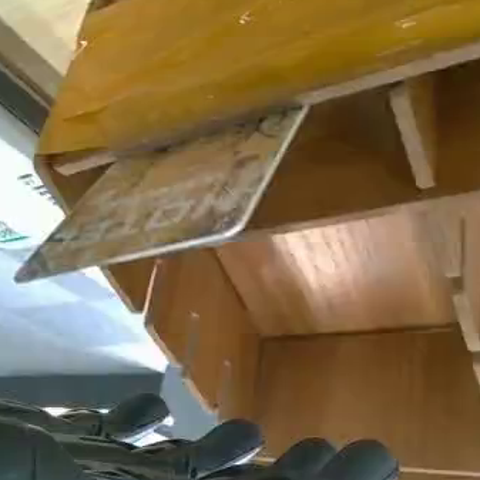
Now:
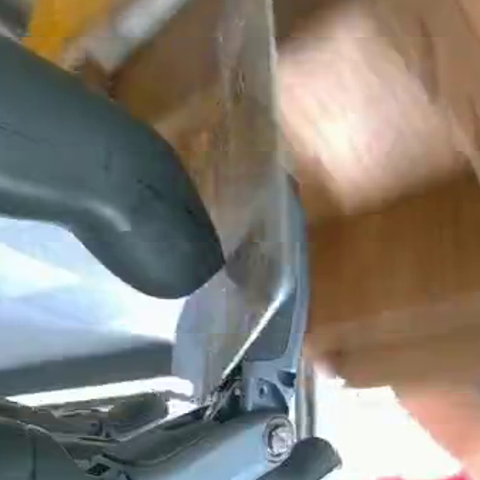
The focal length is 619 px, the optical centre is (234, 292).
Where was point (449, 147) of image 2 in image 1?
[442, 312]
